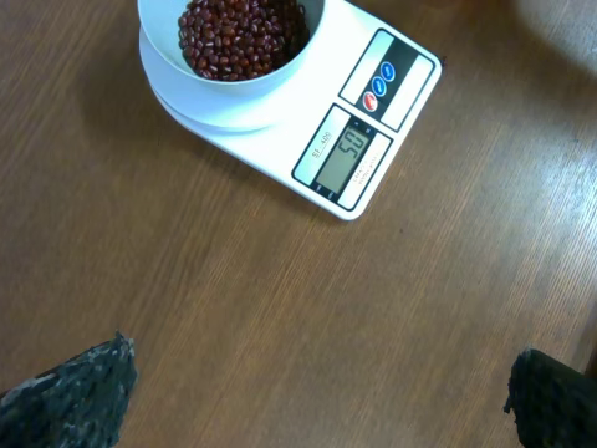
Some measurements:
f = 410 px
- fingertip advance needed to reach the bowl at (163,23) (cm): 23.7
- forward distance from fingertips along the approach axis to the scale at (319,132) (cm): 24.1
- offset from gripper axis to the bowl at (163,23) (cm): 11.3 left and 7.6 up
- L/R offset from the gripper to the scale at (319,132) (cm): 0.8 left
